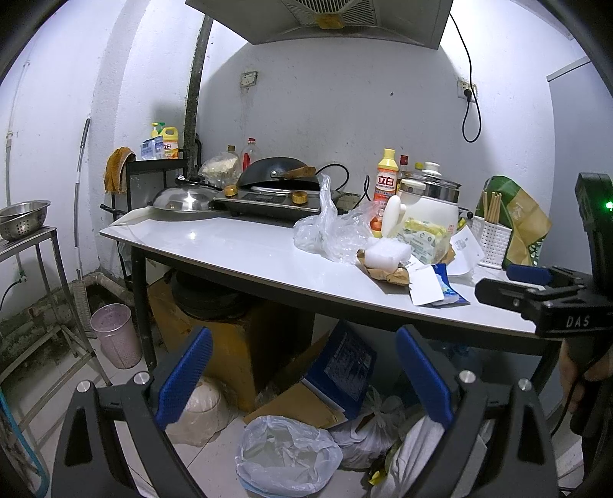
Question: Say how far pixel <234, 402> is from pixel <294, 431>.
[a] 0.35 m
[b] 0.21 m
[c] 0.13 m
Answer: a

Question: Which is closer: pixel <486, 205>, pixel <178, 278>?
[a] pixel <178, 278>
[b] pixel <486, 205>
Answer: b

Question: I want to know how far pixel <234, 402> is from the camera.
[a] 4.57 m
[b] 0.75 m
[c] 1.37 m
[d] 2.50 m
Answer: b

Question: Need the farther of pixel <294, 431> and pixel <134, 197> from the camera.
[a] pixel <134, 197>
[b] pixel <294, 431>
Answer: a

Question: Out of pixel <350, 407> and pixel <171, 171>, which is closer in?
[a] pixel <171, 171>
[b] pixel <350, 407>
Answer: b

